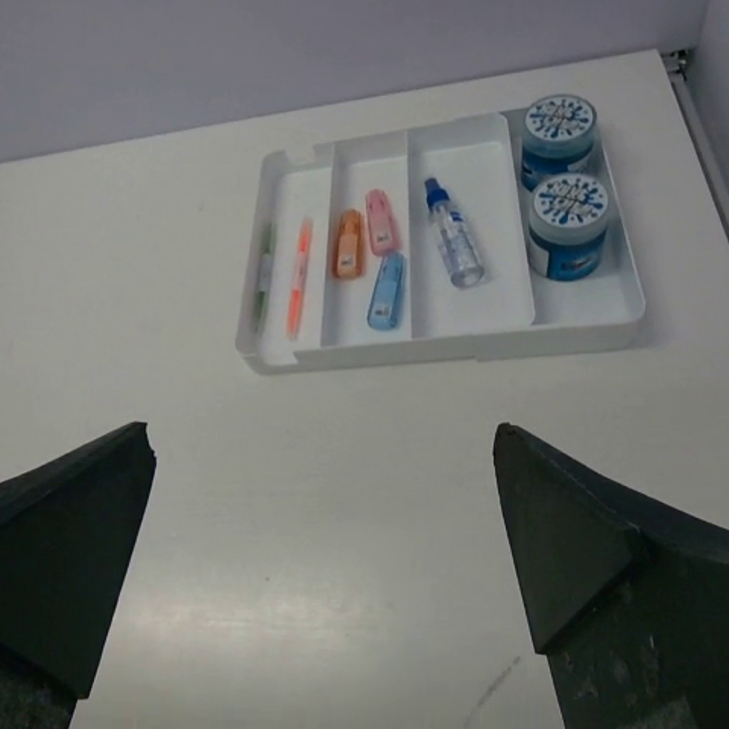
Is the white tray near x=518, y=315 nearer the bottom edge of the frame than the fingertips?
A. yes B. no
B.
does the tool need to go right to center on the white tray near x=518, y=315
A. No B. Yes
B.
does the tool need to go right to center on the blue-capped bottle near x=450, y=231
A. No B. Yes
B.
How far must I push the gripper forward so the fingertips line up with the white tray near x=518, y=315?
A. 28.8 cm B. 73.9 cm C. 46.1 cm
A.
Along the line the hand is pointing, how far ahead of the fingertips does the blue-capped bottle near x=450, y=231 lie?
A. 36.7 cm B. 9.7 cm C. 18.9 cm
A.
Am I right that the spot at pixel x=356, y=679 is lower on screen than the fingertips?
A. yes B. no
A.
